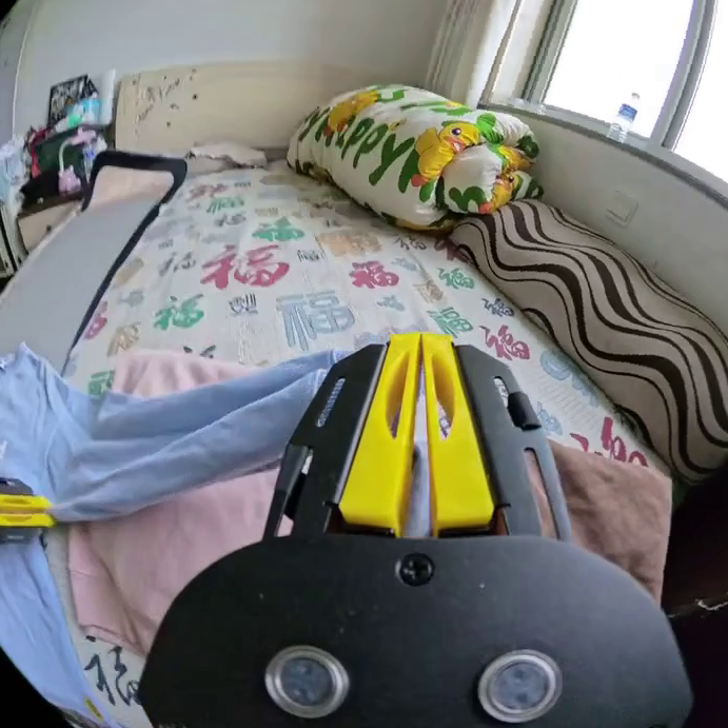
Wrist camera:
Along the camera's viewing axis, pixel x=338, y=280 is 673 mm out.
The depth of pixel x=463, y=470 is 66 mm.
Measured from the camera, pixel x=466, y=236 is 837 mm away.
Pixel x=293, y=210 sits 947 mm from the camera.
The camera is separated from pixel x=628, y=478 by 222 mm.
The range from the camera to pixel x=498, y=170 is 707 mm.
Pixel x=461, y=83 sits 930 mm from the camera.
